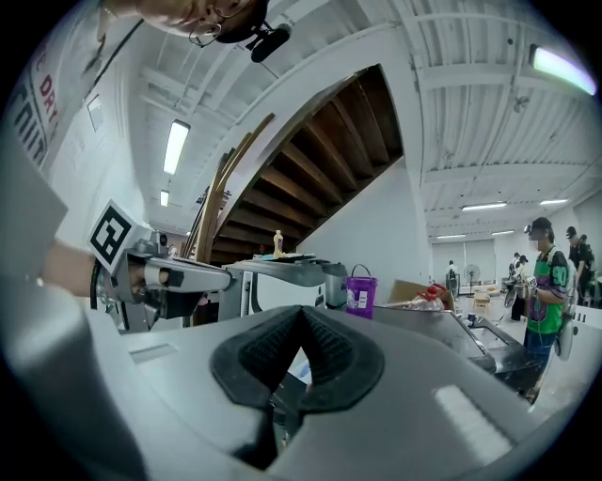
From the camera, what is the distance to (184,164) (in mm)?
1923

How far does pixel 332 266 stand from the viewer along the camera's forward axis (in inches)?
56.11

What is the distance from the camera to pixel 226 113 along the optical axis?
115.6 centimetres

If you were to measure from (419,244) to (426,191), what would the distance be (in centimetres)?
165.2

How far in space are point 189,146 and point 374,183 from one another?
271.1 cm

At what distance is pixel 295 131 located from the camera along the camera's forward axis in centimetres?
91.8

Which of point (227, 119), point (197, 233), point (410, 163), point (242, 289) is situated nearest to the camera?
point (242, 289)

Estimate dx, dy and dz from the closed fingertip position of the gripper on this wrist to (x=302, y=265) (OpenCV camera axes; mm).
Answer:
(2, 115, 730)

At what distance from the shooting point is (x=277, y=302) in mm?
691

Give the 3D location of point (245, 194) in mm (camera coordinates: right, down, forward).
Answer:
(-536, -396, 1251)

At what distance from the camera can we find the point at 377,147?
1347 mm

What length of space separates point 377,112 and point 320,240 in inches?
67.51

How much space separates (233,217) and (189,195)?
2636 mm

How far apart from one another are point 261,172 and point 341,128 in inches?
31.48

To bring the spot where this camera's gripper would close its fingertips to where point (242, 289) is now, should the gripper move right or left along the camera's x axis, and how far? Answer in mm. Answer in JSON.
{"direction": "left", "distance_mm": 352}

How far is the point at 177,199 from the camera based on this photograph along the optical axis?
311.4 cm

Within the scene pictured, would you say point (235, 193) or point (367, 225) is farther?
point (367, 225)

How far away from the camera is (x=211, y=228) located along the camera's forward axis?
142.0cm

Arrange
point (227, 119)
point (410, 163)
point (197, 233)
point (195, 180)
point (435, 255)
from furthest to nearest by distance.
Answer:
point (435, 255)
point (195, 180)
point (197, 233)
point (410, 163)
point (227, 119)

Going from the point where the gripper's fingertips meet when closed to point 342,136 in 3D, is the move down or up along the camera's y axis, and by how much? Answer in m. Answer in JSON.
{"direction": "up", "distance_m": 0.991}

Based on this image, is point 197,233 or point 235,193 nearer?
point 235,193

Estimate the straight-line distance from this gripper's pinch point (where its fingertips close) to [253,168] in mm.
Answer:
1275

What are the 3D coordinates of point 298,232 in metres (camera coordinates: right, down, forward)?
(-0.072, -0.073, 2.199)

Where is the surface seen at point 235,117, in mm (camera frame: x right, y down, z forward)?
(-756, -1336, 1227)

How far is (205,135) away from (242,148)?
86.6cm

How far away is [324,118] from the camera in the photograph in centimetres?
97.2

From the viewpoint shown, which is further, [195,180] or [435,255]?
[435,255]
